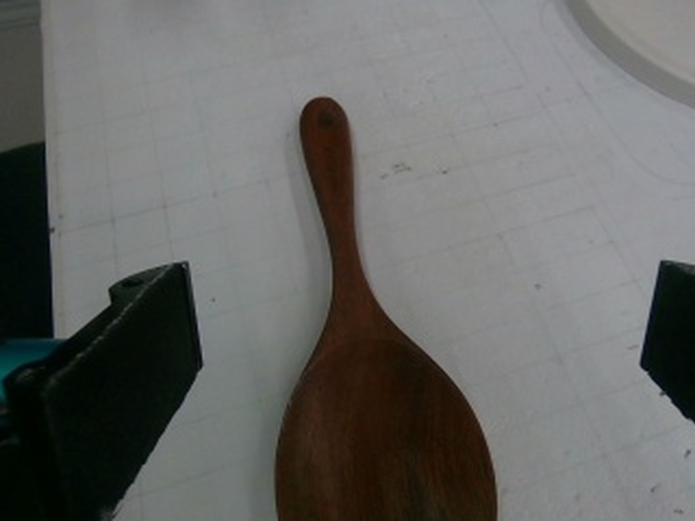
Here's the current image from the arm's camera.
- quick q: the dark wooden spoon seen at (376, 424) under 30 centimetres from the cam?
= yes
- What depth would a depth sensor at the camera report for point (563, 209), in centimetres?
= 21.4
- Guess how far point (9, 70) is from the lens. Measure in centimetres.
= 110.1
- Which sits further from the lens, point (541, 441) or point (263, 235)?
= point (263, 235)
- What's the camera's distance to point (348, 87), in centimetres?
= 24.8
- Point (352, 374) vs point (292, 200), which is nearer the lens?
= point (352, 374)
